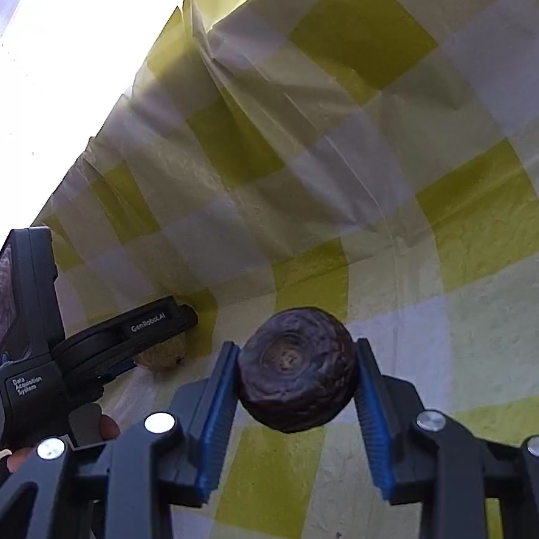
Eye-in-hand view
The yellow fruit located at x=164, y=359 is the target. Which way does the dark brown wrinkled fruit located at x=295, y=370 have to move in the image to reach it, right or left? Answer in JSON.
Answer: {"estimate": "left"}
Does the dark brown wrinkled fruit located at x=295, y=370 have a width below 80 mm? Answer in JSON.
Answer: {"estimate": true}
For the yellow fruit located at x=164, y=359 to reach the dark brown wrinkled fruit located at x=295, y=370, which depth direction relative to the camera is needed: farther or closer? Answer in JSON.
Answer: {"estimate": "closer"}
